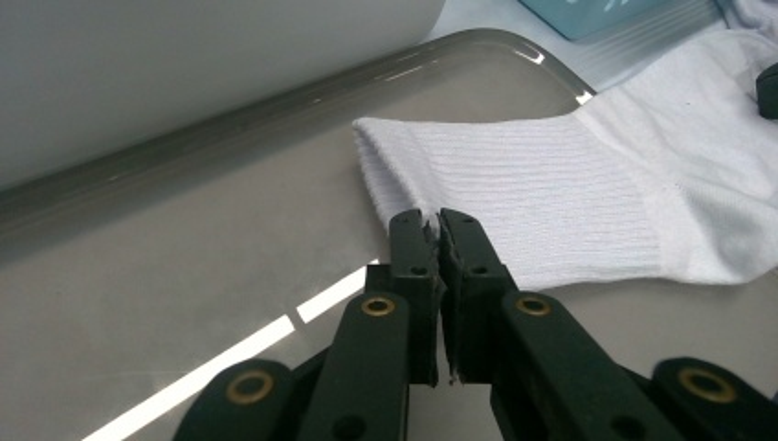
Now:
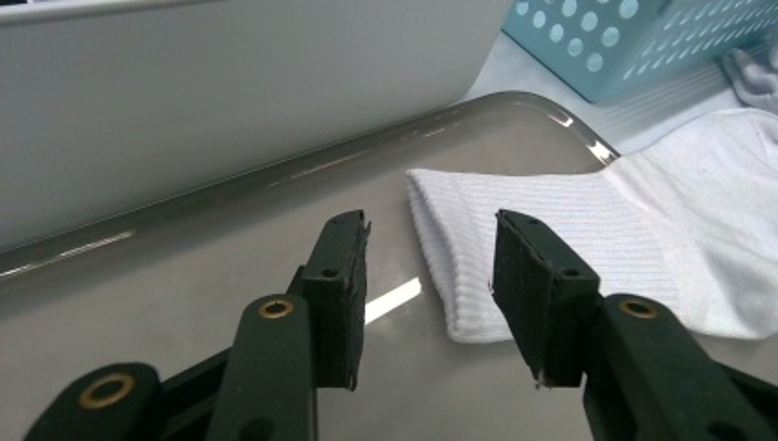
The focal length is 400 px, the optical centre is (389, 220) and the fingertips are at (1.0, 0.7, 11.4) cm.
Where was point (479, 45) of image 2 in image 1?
out of view
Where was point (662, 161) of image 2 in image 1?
[644, 93]
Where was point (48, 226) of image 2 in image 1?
out of view
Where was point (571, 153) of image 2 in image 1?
[545, 94]
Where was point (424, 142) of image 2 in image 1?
[388, 86]
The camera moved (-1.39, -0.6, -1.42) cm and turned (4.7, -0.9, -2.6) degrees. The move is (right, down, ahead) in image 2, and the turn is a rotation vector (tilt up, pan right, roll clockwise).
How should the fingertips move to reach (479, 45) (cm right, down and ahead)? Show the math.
In image 1: out of view, so can't triangulate
Depth ≈ 17.8 cm
Right of the camera = (x − centre x) × depth ÷ focal length = (479 − 389) × 17.8 ÷ 400 = 4.0 cm
Down from the camera = (y − centre y) × depth ÷ focal length = (45 − 220) × 17.8 ÷ 400 = -7.8 cm
Offset = (right, down, depth) − fingertips = (4.0, -7.8, 17.8) − (1.0, 0.7, 11.4) = (3.0, -8.5, 6.4) cm
If I closed now, would that point be between the fingertips? no
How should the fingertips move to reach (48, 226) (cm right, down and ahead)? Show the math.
In image 1: out of view, so can't triangulate
Depth ≈ 12.6 cm
Right of the camera ≈ -10.9 cm
Down from the camera ≈ 0.2 cm
Offset = (right, down, depth) − fingertips = (-10.9, 0.2, 12.6) − (1.0, 0.7, 11.4) = (-11.9, -0.5, 1.2) cm
If I closed now, would that point be between the fingertips? no
